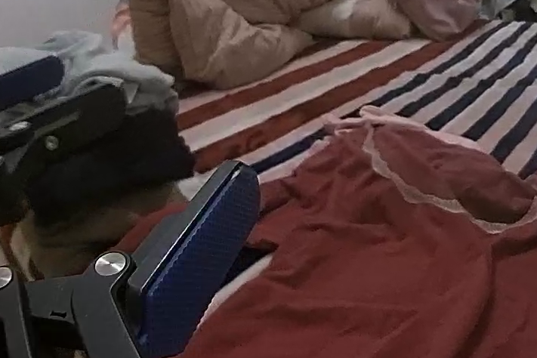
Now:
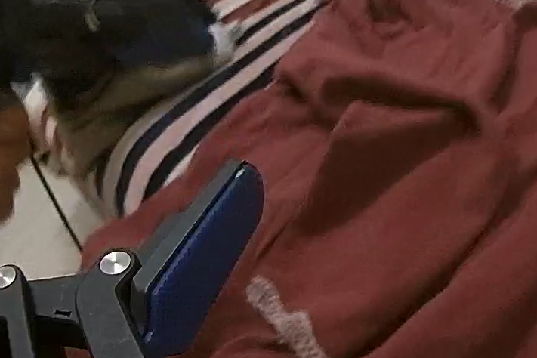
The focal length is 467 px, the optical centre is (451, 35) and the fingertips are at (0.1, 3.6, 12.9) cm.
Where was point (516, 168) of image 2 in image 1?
out of view
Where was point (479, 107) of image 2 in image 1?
[464, 335]
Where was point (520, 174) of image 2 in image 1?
out of view
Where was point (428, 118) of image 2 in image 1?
[417, 333]
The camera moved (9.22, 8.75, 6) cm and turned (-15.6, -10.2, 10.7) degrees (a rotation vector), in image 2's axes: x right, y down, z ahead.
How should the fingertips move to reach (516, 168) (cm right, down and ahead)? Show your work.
Match in image 1: out of view, so can't triangulate
Estimated depth ≈ 24.1 cm
Right of the camera ≈ 3.5 cm
Down from the camera ≈ 7.1 cm
From the fingertips = (right, down, depth) - fingertips = (3.5, 7.1, 24.1) - (0.1, 3.6, 12.9) = (3.4, 3.5, 11.2) cm
Between the fingers? no
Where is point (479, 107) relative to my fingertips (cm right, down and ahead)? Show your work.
Match in image 1: (464, 335)
Lens distortion: too large to triangulate
Estimated depth ≈ 25.8 cm
Right of the camera = (x - centre x) · depth / focal length = (479 - 451) · 25.8 / 467 = 1.5 cm
Down from the camera = (y - centre y) · depth / focal length = (107 - 35) · 25.8 / 467 = 4.0 cm
From the fingertips = (right, down, depth) - fingertips = (1.5, 4.0, 25.8) - (0.1, 3.6, 12.9) = (1.4, 0.4, 12.9) cm
Between the fingers? no
